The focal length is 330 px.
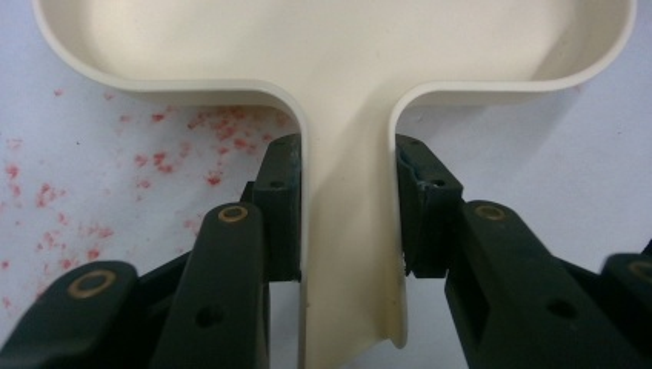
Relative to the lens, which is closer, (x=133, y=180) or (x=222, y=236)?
(x=222, y=236)

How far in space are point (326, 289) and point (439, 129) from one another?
0.250 feet

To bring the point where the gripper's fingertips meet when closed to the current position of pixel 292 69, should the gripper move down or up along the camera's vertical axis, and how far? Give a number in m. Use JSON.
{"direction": "up", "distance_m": 0.033}

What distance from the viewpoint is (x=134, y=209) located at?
0.410 feet

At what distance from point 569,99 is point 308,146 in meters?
0.115

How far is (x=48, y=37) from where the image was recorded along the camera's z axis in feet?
0.281

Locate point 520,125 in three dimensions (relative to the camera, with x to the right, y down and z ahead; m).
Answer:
(0.078, -0.024, 0.134)

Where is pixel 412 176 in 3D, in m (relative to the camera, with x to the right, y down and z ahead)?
(0.021, -0.002, 0.081)

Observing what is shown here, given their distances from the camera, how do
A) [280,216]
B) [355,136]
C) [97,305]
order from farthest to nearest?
[355,136]
[280,216]
[97,305]

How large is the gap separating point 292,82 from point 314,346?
0.083m

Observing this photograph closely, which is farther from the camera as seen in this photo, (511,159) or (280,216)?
(511,159)

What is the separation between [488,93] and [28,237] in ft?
0.543

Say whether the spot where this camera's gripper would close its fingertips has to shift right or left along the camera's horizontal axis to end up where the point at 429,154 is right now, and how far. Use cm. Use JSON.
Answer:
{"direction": "right", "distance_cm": 2.3}

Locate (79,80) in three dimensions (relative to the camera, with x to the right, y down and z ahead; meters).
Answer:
(-0.091, -0.038, 0.122)

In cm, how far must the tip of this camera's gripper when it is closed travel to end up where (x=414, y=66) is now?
4.3

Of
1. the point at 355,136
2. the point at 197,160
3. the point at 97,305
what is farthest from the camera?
the point at 197,160

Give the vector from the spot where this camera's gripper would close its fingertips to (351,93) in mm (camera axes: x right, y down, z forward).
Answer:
(3, -25, 1)

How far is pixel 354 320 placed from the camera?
0.327 feet

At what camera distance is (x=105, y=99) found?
12.3 cm

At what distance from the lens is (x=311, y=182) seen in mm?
103

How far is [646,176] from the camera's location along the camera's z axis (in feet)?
0.455

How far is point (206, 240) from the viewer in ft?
0.206

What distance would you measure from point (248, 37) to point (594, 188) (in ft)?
0.487

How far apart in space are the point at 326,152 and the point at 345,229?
2.5 centimetres

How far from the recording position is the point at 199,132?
4.94 inches

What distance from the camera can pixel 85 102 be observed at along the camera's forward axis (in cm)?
12.3
